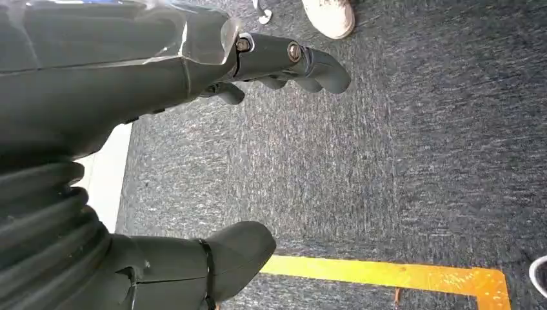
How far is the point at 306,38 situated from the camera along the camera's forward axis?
2.569ft

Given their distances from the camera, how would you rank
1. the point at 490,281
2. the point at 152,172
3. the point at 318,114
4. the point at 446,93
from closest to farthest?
the point at 490,281 → the point at 446,93 → the point at 318,114 → the point at 152,172

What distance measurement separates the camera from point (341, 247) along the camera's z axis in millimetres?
607

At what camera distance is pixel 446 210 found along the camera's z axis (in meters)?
0.511

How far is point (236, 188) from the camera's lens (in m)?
0.808

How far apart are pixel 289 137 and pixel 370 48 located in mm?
297

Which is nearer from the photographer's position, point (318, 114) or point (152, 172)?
point (318, 114)

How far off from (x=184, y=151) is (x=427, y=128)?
0.760 meters

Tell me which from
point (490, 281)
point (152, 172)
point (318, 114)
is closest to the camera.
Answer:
point (490, 281)

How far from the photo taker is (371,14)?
686mm

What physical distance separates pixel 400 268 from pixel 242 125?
563 millimetres

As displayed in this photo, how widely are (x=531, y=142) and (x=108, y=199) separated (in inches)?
51.54

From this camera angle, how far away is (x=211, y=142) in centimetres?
90.7

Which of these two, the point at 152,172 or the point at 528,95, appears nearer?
the point at 528,95

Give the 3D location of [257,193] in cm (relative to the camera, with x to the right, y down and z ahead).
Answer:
(-5.7, 10.2, 76.3)

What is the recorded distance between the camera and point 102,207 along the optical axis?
109.2cm

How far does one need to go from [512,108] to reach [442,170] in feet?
0.523

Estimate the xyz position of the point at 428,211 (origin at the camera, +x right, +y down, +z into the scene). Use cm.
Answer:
(28.9, 10.6, 52.8)

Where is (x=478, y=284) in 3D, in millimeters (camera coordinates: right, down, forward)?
(340, 218, 464)

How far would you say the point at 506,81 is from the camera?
1.649ft

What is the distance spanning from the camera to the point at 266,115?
0.805 metres

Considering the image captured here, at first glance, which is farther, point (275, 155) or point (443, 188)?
point (275, 155)

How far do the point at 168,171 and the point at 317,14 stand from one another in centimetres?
71.6
